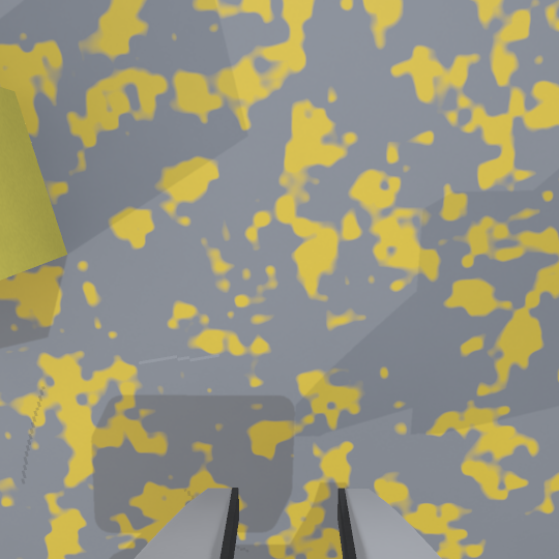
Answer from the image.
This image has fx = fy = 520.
Laterally, pixel (28, 437) lies away from the gripper tips by 61 mm to the left.
The lateral correction needed for pixel (443, 329) is to the right.
In the gripper's camera frame, the direction toward pixel (443, 329) is up.
